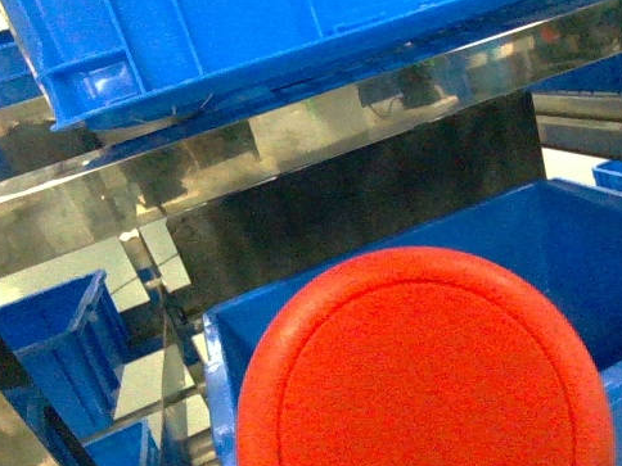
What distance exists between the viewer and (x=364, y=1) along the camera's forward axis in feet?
0.918

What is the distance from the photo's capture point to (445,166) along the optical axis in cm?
65.0

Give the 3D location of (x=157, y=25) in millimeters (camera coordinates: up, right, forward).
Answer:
(100, -73, 257)

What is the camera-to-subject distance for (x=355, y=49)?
302 millimetres

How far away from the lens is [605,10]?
0.317m

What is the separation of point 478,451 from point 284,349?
1.05 inches

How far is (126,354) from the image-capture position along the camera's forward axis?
3.383 ft

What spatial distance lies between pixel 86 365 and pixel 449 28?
0.712 metres

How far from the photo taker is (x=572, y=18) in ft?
1.025

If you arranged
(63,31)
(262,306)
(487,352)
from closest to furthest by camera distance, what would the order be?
(487,352), (63,31), (262,306)

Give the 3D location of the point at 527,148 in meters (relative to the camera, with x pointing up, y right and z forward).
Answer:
(0.113, 0.287, 0.672)

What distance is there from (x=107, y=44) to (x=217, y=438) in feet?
0.914

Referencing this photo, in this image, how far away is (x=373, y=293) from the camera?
66 millimetres

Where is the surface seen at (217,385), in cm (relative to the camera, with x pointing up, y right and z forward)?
(-13.5, -8.1, 46.3)

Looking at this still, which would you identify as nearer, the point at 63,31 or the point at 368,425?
the point at 368,425

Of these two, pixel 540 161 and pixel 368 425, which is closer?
pixel 368 425

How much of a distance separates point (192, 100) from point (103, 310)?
2.539ft

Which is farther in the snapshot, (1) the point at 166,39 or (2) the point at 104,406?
(2) the point at 104,406

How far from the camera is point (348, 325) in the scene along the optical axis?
66mm

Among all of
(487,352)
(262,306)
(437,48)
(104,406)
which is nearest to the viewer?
(487,352)

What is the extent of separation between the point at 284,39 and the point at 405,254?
9.10 inches

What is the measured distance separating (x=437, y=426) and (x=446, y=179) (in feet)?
2.024

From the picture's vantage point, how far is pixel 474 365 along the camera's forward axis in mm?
62
